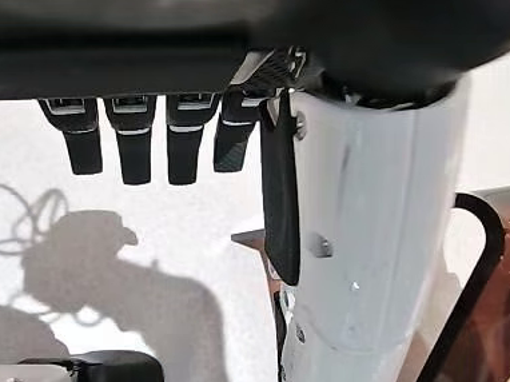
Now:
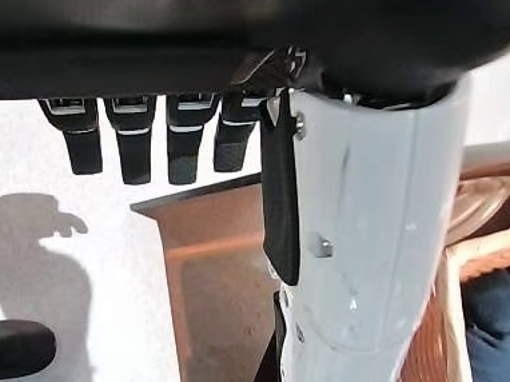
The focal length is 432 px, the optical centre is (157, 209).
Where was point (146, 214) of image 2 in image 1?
[248, 244]
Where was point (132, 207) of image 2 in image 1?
[234, 238]
